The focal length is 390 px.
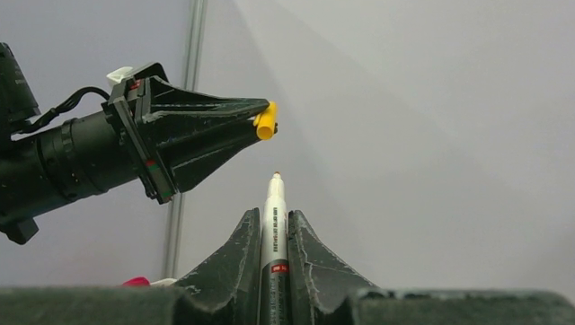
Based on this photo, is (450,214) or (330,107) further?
(330,107)

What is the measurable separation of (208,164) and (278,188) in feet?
0.367

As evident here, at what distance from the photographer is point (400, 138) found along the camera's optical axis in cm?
79.5

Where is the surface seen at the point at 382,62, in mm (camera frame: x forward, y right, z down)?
(815, 196, -207)

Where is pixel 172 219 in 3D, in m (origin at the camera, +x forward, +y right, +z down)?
(1.044, -0.314, 0.155)

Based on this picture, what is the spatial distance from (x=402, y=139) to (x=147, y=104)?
0.625 meters

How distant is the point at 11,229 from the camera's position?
0.277m

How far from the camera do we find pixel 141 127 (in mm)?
246

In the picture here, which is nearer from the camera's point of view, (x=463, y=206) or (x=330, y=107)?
(x=463, y=206)

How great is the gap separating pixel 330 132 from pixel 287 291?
77.1cm

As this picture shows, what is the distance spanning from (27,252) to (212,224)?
0.415 metres

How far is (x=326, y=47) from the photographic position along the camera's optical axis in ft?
2.865

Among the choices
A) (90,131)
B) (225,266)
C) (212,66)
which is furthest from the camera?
(212,66)

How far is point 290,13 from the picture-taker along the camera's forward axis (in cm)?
91.7

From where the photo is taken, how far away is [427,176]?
0.769 meters

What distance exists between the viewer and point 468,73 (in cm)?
73.7

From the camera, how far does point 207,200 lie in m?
1.015

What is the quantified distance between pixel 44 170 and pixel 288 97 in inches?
27.25

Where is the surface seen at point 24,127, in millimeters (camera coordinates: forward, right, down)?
(271, -187, -24)

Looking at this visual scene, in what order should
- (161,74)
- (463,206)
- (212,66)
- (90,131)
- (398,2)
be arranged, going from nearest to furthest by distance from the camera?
1. (90,131)
2. (161,74)
3. (463,206)
4. (398,2)
5. (212,66)

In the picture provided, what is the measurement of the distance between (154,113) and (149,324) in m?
0.227

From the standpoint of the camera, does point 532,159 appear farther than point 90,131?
Yes

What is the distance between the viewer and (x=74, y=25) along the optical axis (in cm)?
75.4
